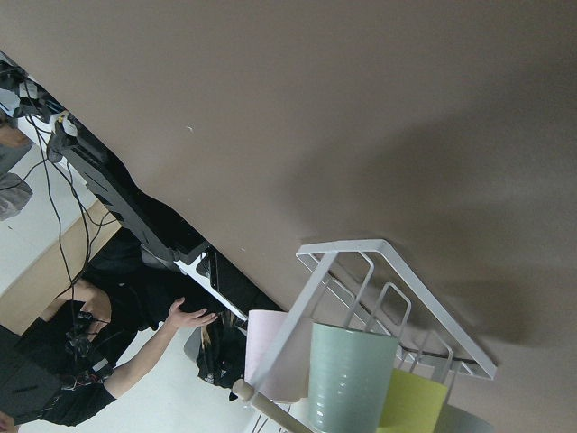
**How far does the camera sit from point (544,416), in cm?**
Approximately 49.1 centimetres.

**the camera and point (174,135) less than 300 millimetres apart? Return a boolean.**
false

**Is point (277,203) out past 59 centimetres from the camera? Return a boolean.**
false

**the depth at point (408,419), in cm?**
Approximately 35.0 centimetres.

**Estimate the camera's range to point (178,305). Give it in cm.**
Estimated at 156.4 centimetres.

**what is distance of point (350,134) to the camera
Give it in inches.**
Looks like 11.9 inches.

